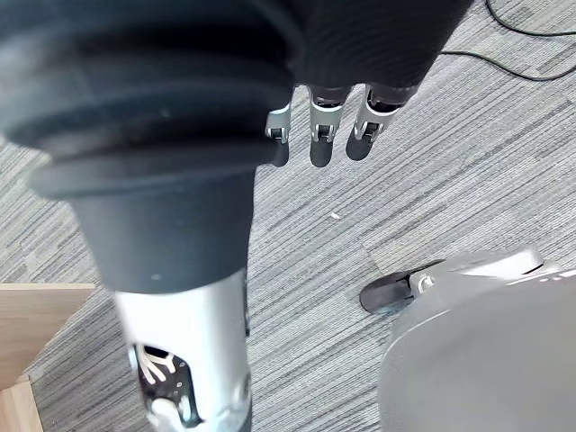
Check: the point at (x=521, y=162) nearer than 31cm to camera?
No
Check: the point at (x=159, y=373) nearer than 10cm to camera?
Yes
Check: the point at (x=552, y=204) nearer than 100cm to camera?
Yes
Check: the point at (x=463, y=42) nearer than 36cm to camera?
No
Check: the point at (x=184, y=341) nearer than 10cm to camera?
Yes
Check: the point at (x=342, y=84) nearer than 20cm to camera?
Yes
